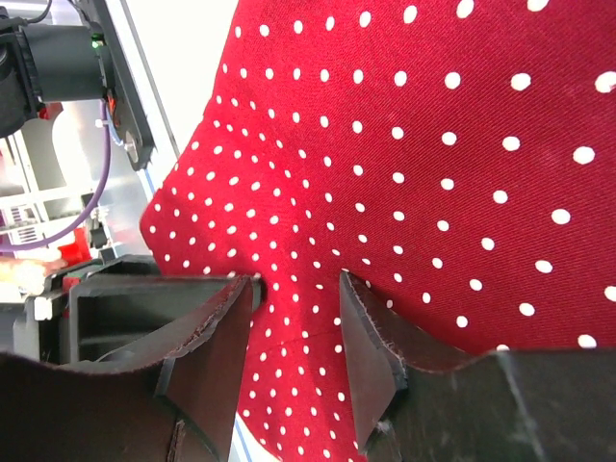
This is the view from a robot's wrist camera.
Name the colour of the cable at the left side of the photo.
Purple
Pick the nearer of the surface at [133, 125] and the red cloth at [403, 143].
the red cloth at [403, 143]
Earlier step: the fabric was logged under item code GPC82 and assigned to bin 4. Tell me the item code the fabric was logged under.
The fabric was logged under item code GPC82.
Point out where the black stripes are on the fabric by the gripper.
The fabric has no black stripes; it is patterned with white dots.
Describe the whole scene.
A dark gripper reaches in from the bottom of the view, with its fingers at a piece of red fabric with white polka dots that fills much of the photo. Behind it, on the left, are black equipment, a purple cable and a blurry, cluttered background.
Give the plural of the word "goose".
Geese
